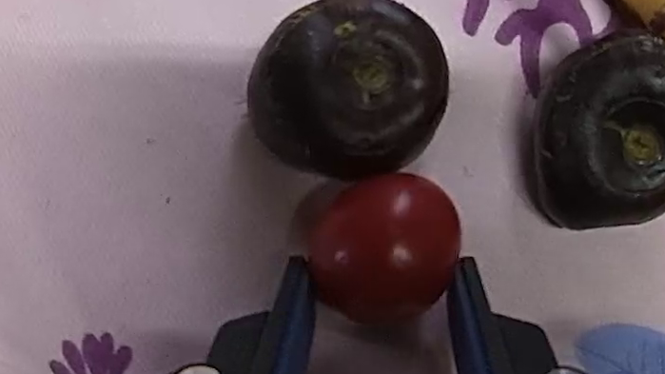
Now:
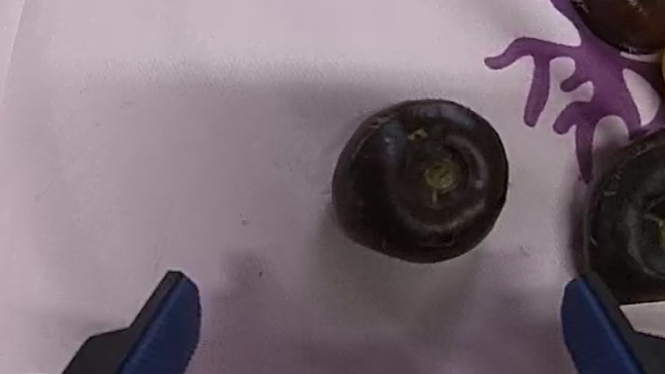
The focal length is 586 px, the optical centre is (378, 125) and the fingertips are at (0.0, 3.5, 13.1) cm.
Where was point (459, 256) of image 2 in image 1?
[394, 171]
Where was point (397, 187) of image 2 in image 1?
[322, 88]
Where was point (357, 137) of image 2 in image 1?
[276, 34]
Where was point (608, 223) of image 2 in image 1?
[563, 133]
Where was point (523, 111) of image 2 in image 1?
[462, 19]
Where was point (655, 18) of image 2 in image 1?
out of view
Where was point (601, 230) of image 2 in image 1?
[555, 142]
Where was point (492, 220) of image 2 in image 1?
[431, 128]
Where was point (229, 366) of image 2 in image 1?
[134, 310]
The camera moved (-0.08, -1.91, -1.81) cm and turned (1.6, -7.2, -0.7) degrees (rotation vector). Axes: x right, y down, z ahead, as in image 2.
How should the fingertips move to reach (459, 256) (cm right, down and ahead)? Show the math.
Same point in image 1: (394, 171)
Lens distortion: small
Without the rotation = (394, 171) rotated by (-1.6, 7.2, 0.7) degrees = (468, 189)
Parallax in y = 189 - 256 = -67 px
Pixels from centre = 189 - 125 = 64 px
Depth = (focal length × move down - pixels from centre × move ahead) / parallax = (586 × (-1.91) - 64 × (-1.81)) / (-67) = (-1119.26 - (-115.84)) / (-67) = -1003.42 / (-67) = 15.0 cm
Right of the camera = (x - centre x) × depth / focal length = (459 - 378) × 15.0 / 586 = 2.1 cm
Down from the camera = (y - centre y) × depth / focal length = (256 - 125) × 15.0 / 586 = 3.4 cm
Offset = (right, down, depth) - fingertips = (2.1, 3.4, 15.0) - (0.0, 3.5, 13.1) = (2.1, -0.1, 1.9) cm
Between the fingers? no
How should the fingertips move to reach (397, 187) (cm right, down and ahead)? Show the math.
Same point in image 1: (322, 88)
Lens distortion: small
Without the rotation = (322, 88) rotated by (-1.6, 7.2, 0.7) degrees = (396, 104)
Parallax in y = 104 - 187 = -83 px
Pixels from centre = 104 - 125 = -21 px
Depth = (focal length × move down - pixels from centre × move ahead) / parallax = (586 × (-1.91) - (-21) × (-1.81)) / (-83) = (-1119.26 - 38.01) / (-83) = -1157.27 / (-83) = 13.9 cm
Right of the camera = (x - centre x) × depth / focal length = (397 - 378) × 13.9 / 586 = 0.5 cm
Down from the camera = (y - centre y) × depth / focal length = (187 - 125) × 13.9 / 586 = 1.5 cm
Offset = (right, down, depth) - fingertips = (0.5, 1.5, 13.9) - (0.0, 3.5, 13.1) = (0.5, -2.0, 0.8) cm
Between the fingers? maybe
